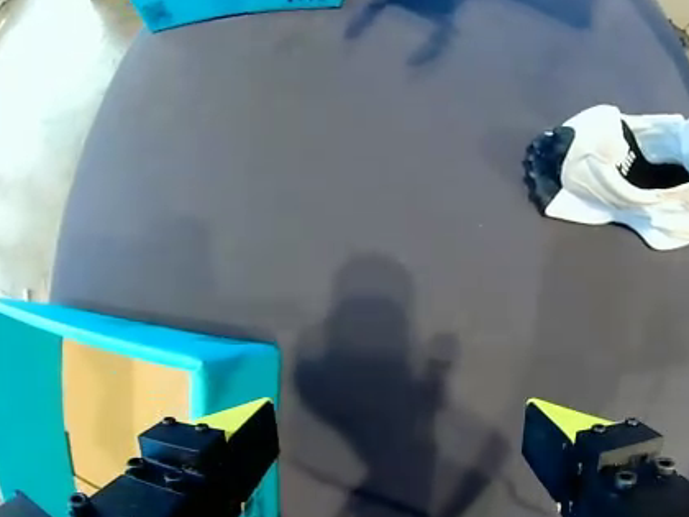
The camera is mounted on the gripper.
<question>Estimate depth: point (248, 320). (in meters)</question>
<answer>0.301 m</answer>
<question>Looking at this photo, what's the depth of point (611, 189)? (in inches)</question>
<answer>8.7 in</answer>
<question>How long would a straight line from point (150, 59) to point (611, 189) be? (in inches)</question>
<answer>22.7 in</answer>
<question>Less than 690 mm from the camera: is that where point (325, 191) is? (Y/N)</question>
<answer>Y</answer>
